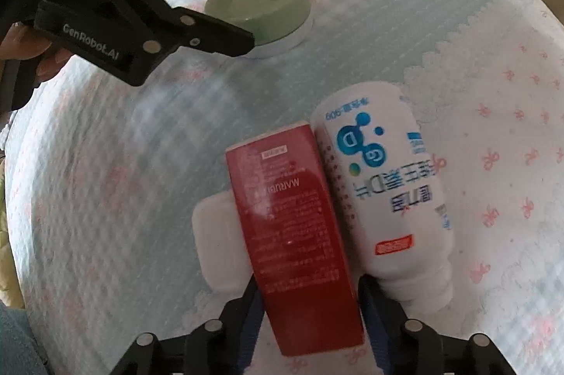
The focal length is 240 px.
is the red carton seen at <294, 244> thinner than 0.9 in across No
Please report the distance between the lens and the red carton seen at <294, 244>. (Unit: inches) About 3.8 in.
